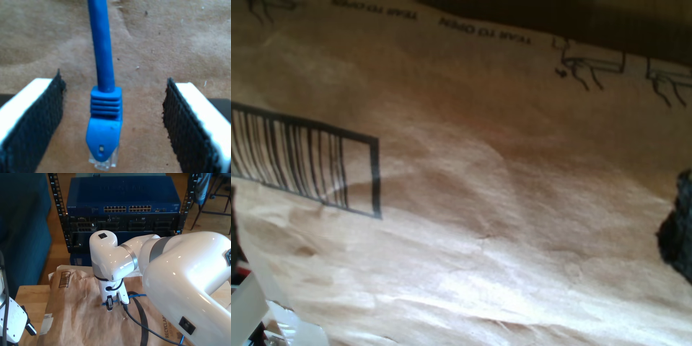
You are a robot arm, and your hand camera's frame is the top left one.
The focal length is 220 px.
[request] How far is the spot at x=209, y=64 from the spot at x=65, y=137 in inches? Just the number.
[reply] 2.8
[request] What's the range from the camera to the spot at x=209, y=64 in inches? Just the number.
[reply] 3.7
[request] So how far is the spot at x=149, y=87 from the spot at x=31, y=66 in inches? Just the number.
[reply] 2.0
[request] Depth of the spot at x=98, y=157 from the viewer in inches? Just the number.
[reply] 3.5
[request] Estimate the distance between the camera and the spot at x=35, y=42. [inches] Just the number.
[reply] 3.5
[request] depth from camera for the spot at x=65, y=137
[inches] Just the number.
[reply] 4.0
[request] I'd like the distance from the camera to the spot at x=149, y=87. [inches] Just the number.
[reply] 3.8
